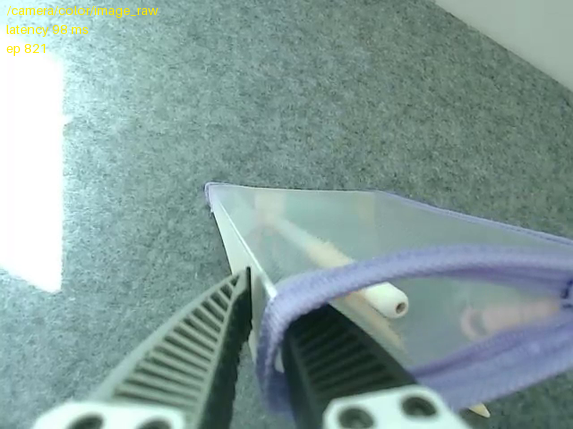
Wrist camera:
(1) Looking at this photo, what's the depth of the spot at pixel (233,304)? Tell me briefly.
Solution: It's about 11.7 centimeters away.
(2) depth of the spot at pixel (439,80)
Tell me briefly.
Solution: Its depth is about 39.1 centimeters.
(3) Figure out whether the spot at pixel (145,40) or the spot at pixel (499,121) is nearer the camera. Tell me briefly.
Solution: The spot at pixel (145,40) is the nearer one.
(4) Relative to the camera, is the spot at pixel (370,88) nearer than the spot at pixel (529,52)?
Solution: yep
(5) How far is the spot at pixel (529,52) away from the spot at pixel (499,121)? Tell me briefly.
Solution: Just about 9.9 centimeters.
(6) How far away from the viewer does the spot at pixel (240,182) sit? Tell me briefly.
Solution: Looks like 30.5 centimeters.
